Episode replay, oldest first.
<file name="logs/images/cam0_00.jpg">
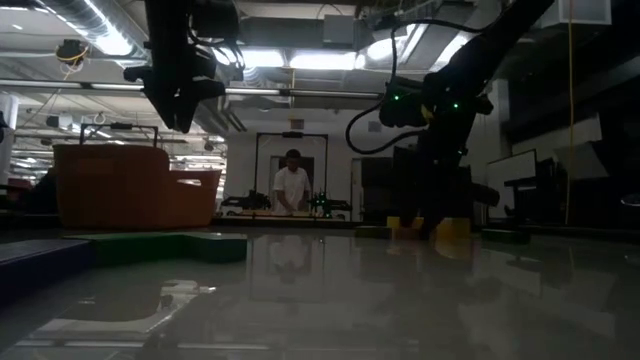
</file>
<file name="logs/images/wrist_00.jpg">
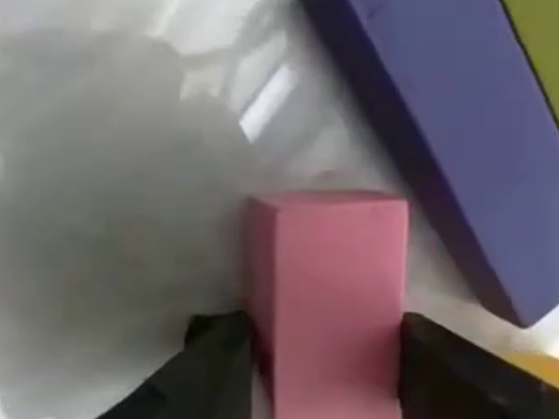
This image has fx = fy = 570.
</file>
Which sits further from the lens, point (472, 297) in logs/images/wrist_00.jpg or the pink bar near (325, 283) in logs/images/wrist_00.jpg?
Point (472, 297) in logs/images/wrist_00.jpg sits farther back.

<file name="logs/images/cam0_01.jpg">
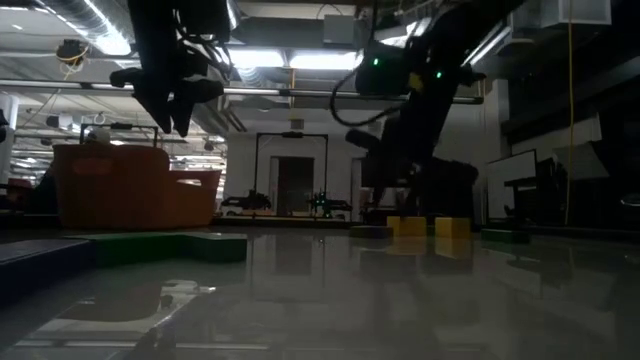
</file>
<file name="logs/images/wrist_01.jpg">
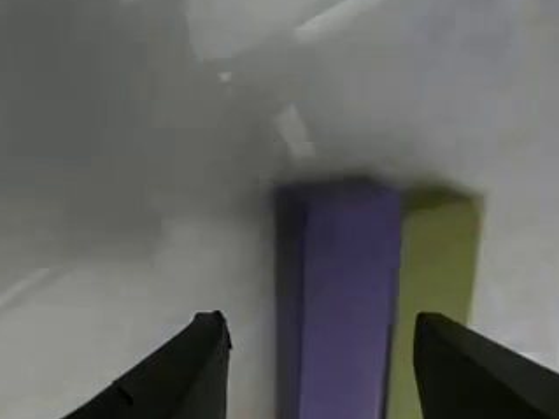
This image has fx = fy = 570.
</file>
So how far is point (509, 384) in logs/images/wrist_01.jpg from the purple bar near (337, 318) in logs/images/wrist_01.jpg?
Approximately 6.2 cm.

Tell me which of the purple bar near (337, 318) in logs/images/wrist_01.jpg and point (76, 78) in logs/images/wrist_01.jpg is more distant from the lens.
The purple bar near (337, 318) in logs/images/wrist_01.jpg sits farther back.

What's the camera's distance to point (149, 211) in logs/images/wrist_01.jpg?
Looks like 12.3 cm.

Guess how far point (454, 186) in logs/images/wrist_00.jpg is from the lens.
Estimated at 10.3 cm.

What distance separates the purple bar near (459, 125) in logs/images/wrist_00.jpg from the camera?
Depth: 10.2 cm.

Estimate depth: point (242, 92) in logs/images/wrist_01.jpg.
12.4 cm.

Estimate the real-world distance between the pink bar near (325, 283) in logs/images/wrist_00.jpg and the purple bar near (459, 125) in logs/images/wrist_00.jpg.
About 3.7 cm.

